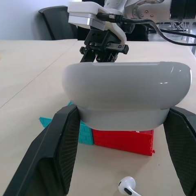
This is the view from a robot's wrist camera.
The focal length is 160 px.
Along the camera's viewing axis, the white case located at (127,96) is 7 cm out.
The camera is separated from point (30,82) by 45 cm.
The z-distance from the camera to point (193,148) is 6 cm.
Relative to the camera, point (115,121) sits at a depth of 9 cm.
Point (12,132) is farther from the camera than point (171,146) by 21 cm.
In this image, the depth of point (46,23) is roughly 103 cm.
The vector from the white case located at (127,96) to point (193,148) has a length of 3 cm.
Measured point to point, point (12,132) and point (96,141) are 16 cm apart.
